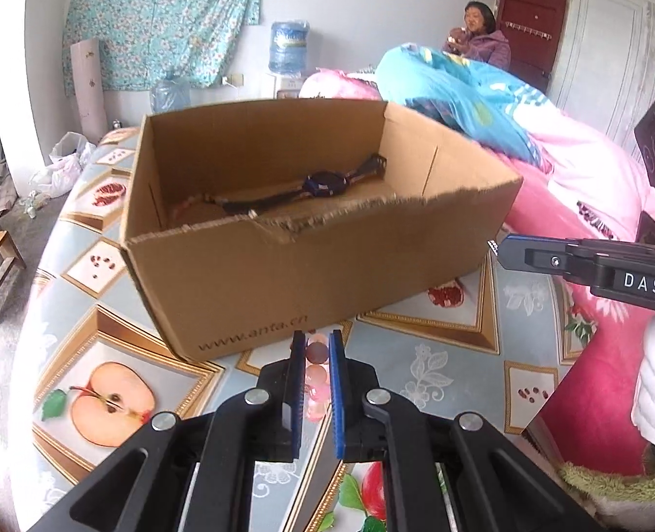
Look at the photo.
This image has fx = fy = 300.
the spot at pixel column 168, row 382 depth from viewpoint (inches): 6.8
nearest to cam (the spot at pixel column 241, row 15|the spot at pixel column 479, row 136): spot at pixel column 479, row 136
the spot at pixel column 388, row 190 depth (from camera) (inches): 15.3
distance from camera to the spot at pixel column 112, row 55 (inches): 46.6
